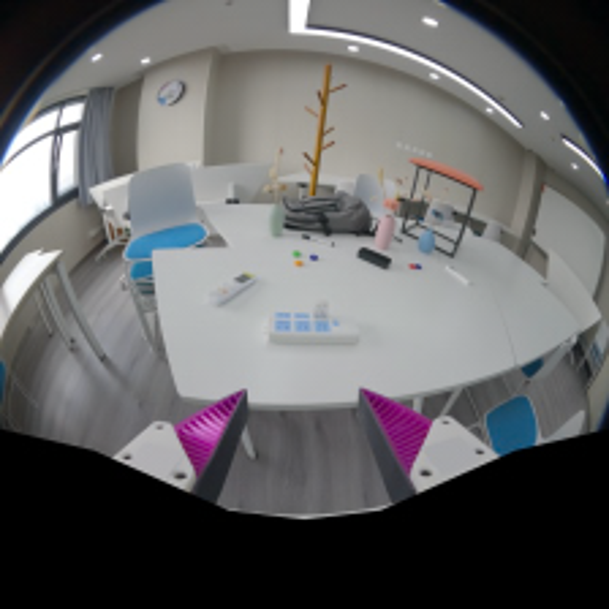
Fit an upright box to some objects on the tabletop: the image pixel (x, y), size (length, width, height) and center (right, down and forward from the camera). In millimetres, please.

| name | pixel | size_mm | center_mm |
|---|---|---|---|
| white remote control | [284, 327] | [206, 73, 34] | [21, 63, 563] |

